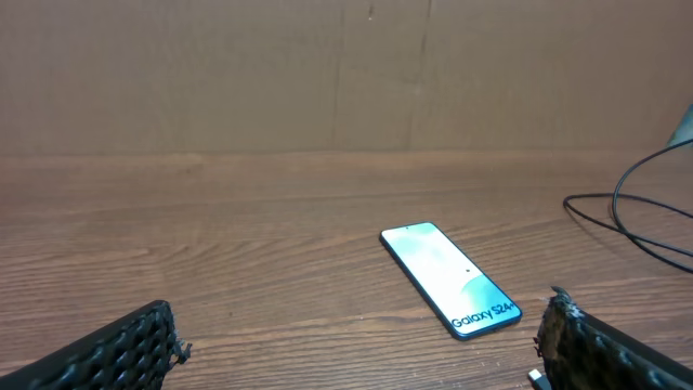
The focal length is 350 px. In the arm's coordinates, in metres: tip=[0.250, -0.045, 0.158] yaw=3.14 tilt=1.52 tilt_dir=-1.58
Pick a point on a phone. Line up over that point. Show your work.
Phone: at (474, 309)
Going straight down, the gripper lands: below the picture
Offset right in the picture ~ 0.135 m
Offset up in the picture ~ 0.163 m
Picture right, in the arm's axes = (cos(yaw), sin(yaw)) = (cos(3.14), sin(3.14)) = (-1.000, 0.002)
Picture up, in the arm's axes = (-sin(yaw), cos(yaw)) = (-0.002, -1.000)
Move = offset right * picture right + offset up * picture up = 0.135 * (-1.000, 0.002) + 0.163 * (-0.002, -1.000) = (-0.135, -0.163) m
Goal = tip + move = (0.250, -0.045) + (-0.135, -0.163) = (0.115, -0.208) m
Distance to move = sqrt((-0.135)**2 + (-0.163)**2) = 0.212 m
Already lined up (within 0.02 m)? 0.212 >= 0.02, so no
